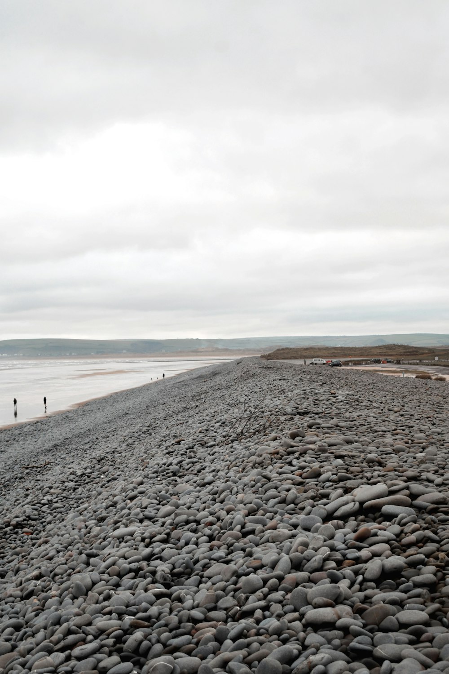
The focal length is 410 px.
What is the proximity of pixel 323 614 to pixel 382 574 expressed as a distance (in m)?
0.74

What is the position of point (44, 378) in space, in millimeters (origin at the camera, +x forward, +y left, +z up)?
(64188, 28318, -6454)

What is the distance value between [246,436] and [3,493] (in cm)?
750

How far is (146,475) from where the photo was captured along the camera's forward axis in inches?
319

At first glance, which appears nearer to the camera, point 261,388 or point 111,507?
point 111,507

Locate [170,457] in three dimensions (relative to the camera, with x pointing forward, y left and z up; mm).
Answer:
(8859, 1173, -2614)

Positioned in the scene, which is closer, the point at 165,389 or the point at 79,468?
the point at 79,468

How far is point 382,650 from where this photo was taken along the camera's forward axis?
9.44 ft

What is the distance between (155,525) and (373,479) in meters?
3.00

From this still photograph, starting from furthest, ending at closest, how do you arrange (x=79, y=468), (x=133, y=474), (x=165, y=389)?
1. (x=165, y=389)
2. (x=79, y=468)
3. (x=133, y=474)

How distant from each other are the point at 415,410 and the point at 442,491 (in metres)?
7.09

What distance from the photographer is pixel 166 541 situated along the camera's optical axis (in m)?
5.18

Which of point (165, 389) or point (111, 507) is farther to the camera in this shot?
point (165, 389)

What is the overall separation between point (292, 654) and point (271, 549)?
127 cm

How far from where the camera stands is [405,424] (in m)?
8.84

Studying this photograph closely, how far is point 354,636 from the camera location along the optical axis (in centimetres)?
309

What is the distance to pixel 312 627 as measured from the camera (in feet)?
10.8

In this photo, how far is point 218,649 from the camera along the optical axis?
3.30 m

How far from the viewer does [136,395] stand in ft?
106

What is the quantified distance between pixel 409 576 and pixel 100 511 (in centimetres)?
537

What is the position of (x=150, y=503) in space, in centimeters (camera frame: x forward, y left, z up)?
(650, 118, -265)

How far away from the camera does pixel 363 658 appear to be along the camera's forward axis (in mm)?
2869

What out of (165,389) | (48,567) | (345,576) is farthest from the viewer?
(165,389)
